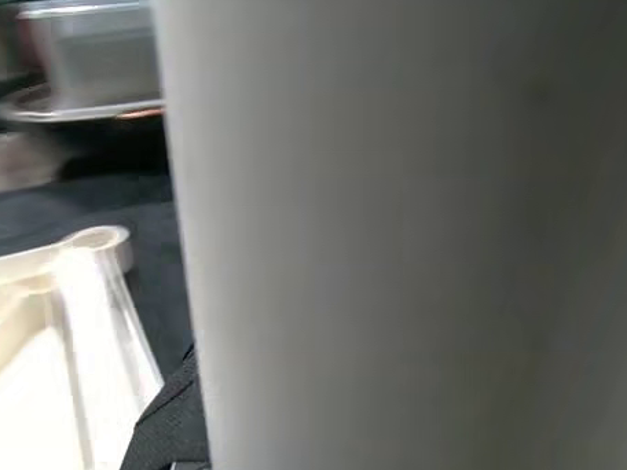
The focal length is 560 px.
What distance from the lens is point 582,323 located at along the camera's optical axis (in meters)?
0.047

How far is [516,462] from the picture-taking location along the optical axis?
52 mm

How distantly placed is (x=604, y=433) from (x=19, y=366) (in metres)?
0.418

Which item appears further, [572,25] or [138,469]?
[138,469]

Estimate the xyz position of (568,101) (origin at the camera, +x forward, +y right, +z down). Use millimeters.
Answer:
(39, 18, -9)

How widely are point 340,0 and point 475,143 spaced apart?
1.4 centimetres

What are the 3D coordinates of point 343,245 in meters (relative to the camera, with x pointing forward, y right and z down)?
(0.045, 0.002, 0.001)

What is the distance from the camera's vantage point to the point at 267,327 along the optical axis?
0.166 ft

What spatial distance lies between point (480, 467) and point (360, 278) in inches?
0.90

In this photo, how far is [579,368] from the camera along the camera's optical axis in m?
0.048

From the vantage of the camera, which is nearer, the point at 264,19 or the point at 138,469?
the point at 264,19

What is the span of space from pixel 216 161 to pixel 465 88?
0.021 metres

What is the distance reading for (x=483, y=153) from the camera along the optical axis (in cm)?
4.1

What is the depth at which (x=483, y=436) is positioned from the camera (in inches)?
2.00

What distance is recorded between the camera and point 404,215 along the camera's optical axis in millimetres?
43

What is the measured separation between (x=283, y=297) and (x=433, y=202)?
0.61 inches

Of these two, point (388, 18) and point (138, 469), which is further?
point (138, 469)

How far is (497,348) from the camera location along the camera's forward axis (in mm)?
47

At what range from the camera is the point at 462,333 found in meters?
0.047

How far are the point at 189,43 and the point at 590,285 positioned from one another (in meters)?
0.037

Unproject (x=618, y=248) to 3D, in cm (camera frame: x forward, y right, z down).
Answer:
(4.4, 2.4, 0.1)
